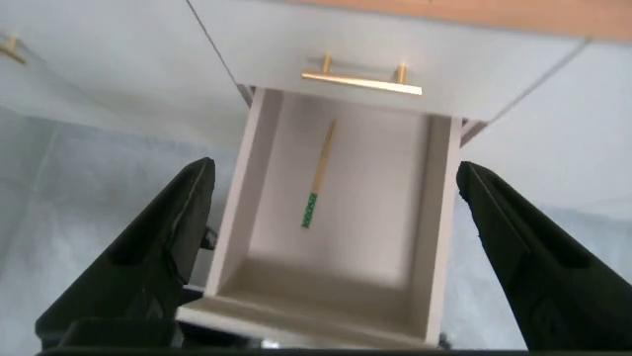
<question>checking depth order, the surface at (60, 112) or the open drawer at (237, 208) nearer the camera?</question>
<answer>The open drawer at (237, 208) is the nearer one.</answer>
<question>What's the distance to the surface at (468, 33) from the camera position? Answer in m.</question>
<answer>About 0.292 m.</answer>
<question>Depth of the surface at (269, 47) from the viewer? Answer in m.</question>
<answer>Approximately 0.376 m.</answer>
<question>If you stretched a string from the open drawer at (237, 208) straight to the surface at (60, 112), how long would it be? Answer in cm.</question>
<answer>The distance is about 70.3 cm.</answer>
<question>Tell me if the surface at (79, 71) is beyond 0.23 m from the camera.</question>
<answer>Yes.</answer>
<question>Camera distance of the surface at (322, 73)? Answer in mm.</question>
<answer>Maybe 401 mm.</answer>
